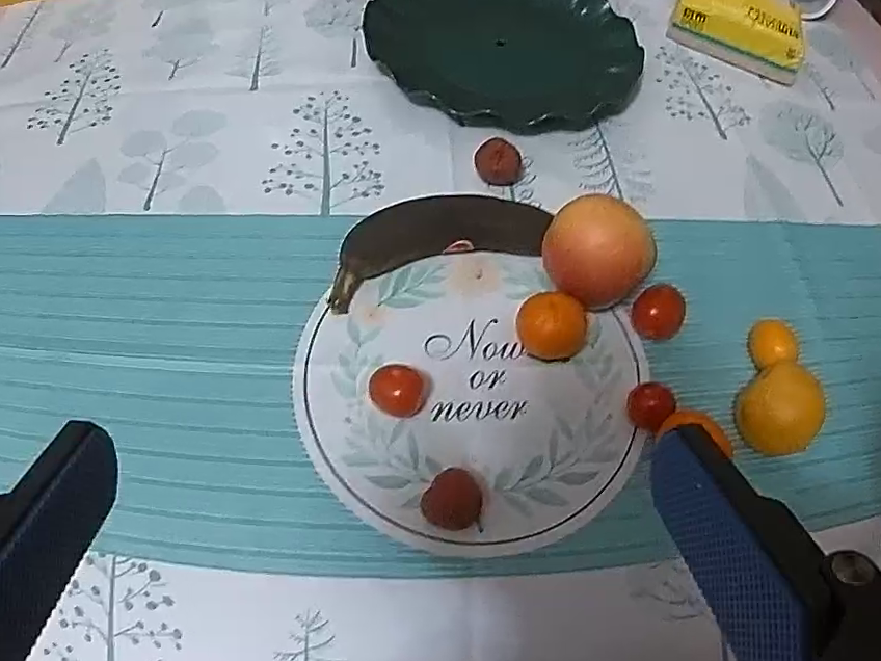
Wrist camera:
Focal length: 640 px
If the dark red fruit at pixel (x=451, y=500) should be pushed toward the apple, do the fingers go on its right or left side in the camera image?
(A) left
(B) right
A

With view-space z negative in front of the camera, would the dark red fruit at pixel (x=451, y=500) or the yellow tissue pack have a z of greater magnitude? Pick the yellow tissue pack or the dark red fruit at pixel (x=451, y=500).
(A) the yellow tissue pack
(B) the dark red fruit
A

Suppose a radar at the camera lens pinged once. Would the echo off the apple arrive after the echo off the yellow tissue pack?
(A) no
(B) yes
A

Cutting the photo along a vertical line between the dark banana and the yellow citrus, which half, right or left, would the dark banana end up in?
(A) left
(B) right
A

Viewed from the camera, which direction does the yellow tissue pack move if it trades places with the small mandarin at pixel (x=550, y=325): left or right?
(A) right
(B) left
B

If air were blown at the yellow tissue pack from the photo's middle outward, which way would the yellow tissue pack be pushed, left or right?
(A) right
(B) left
A

